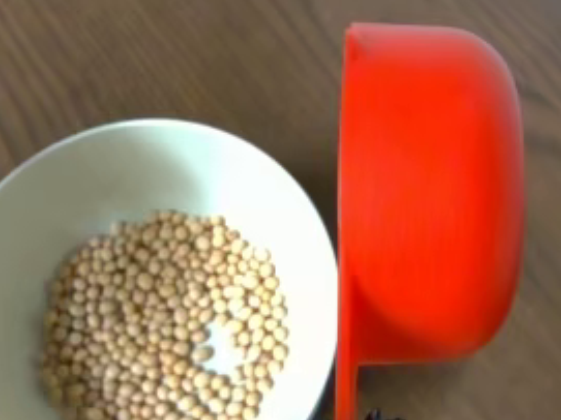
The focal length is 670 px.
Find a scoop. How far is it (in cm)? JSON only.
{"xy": [431, 154], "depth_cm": 9.6}
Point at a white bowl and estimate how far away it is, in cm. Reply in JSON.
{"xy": [127, 168], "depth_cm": 31.4}
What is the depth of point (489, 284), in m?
0.097
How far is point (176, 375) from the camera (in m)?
0.319
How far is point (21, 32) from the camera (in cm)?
43.4
